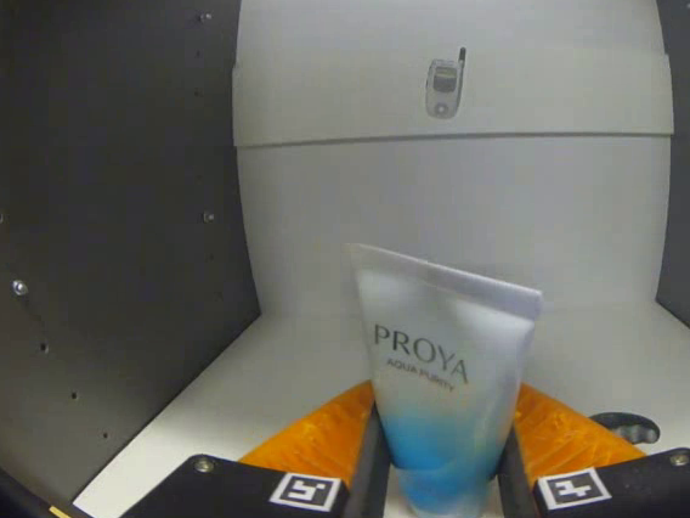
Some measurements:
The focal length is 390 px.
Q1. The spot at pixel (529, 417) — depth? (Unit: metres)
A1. Around 0.108 metres.

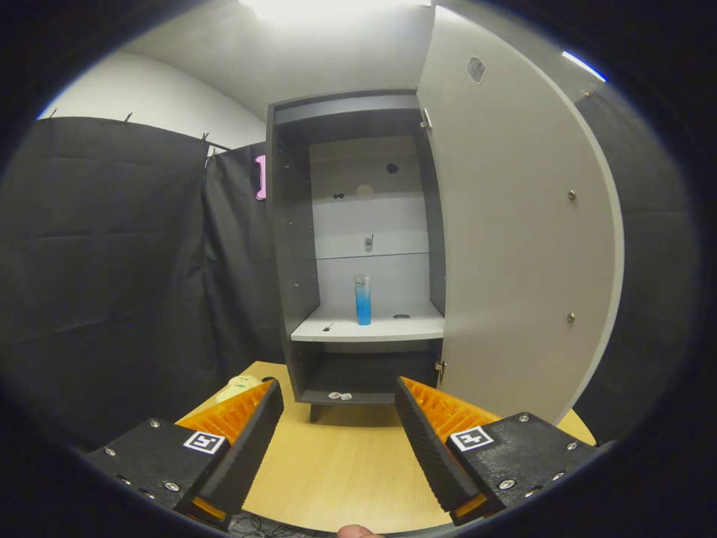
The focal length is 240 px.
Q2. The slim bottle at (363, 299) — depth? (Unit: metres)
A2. Around 0.559 metres.

